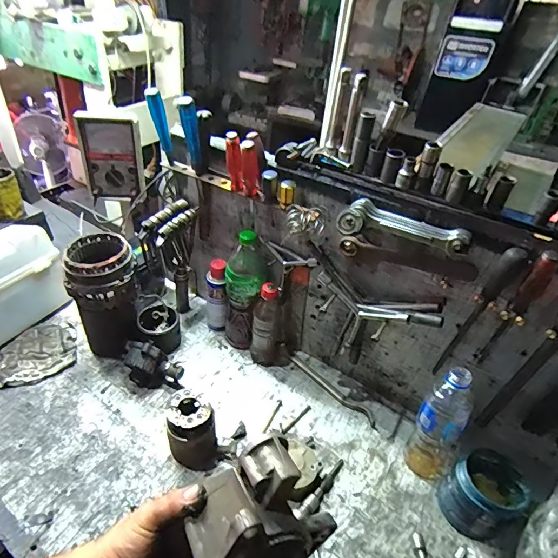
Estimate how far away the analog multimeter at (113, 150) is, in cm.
82.8
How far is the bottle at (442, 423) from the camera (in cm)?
61.8
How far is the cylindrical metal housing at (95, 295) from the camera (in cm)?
81.2
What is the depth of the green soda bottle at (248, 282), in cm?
79.7
